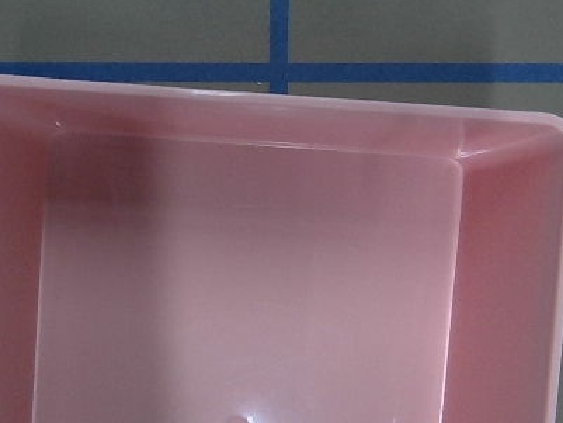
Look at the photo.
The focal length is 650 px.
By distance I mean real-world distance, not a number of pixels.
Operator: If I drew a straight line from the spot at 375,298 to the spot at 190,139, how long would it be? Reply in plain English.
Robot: roughly 131 mm
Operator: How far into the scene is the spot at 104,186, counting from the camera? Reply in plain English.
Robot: 344 mm.
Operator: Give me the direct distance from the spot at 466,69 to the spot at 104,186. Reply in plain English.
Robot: It comes to 203 mm.
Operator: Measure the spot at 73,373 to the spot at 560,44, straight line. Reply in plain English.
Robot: Close to 316 mm.
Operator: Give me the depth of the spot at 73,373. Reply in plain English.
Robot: Around 347 mm.
